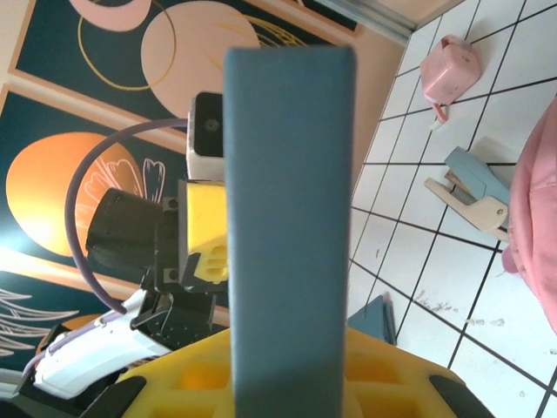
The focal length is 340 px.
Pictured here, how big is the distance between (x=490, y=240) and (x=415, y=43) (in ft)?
1.650

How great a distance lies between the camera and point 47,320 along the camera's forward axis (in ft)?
2.376

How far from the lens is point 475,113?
47.5 cm

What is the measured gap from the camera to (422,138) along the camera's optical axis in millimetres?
578

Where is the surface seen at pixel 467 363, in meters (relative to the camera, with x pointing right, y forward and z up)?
(0.203, 0.365, -0.162)

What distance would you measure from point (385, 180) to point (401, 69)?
269mm

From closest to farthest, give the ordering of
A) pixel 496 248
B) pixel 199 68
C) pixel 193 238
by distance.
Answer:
pixel 193 238
pixel 496 248
pixel 199 68

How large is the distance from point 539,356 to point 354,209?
0.461 meters

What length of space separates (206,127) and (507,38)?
46.6 centimetres

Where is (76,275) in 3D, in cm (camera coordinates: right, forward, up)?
(-42.8, 72.3, -13.3)

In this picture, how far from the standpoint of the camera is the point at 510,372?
0.321m

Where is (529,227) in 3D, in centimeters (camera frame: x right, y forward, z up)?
(19.0, 25.7, -1.1)

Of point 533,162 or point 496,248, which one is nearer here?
point 533,162

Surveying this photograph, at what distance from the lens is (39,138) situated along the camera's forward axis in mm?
673

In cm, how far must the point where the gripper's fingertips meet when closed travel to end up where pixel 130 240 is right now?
20.9

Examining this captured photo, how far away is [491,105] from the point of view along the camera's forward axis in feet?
1.482

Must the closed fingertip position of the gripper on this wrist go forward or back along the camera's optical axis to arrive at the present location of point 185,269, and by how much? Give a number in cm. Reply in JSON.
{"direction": "forward", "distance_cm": 7.6}

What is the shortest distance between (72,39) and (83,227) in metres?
0.372

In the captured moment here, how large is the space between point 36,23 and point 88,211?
366 mm

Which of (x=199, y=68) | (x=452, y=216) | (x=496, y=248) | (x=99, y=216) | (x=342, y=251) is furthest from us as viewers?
(x=199, y=68)

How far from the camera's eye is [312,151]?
0.148 feet

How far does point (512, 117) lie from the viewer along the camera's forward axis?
41.3 centimetres

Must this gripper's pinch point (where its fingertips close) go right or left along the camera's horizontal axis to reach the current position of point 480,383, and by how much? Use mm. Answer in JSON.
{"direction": "right", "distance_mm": 203}

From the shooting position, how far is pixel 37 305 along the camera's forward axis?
0.716m

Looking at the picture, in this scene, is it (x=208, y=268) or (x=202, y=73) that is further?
(x=202, y=73)

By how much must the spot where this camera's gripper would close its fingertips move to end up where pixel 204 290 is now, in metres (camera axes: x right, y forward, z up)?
(-0.044, 0.103, -0.010)

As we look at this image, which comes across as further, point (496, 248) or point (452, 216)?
point (452, 216)
